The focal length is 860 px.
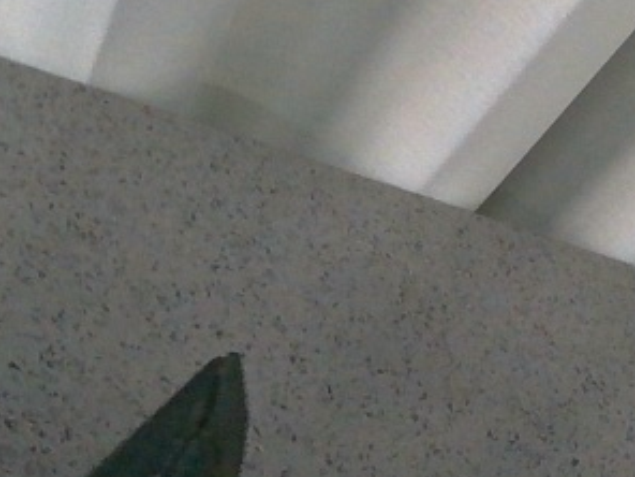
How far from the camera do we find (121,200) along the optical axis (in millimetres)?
311

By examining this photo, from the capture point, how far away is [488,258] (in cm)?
39.4

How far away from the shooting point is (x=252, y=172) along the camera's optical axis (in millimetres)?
355

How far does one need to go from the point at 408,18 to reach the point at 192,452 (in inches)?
11.92

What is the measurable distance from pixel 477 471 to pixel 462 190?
0.145m

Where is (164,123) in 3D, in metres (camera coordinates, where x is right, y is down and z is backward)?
(-0.061, -0.046, -0.349)

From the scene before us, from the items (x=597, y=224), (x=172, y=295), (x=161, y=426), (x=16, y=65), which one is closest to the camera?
(x=161, y=426)

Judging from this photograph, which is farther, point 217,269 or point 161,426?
point 217,269

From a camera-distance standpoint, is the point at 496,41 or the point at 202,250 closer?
the point at 202,250

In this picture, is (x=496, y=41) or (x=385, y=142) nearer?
(x=496, y=41)

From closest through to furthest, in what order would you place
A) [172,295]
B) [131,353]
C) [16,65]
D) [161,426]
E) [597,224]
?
[161,426]
[131,353]
[172,295]
[16,65]
[597,224]

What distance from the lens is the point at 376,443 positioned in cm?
29.3

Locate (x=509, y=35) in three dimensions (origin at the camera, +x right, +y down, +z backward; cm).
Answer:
(7.6, -8.0, -33.2)

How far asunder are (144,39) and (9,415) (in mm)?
154

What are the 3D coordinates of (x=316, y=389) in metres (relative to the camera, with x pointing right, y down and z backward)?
(0.000, 0.052, -0.296)

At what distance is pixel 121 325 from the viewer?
0.276 meters

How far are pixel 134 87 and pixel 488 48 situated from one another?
0.143 meters

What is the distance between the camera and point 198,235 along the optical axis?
31.8 cm

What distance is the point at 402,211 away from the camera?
0.387 m

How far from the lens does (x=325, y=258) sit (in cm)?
34.2

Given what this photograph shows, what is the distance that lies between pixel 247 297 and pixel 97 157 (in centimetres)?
7.5

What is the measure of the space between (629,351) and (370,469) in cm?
17.6

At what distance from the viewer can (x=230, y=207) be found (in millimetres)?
336
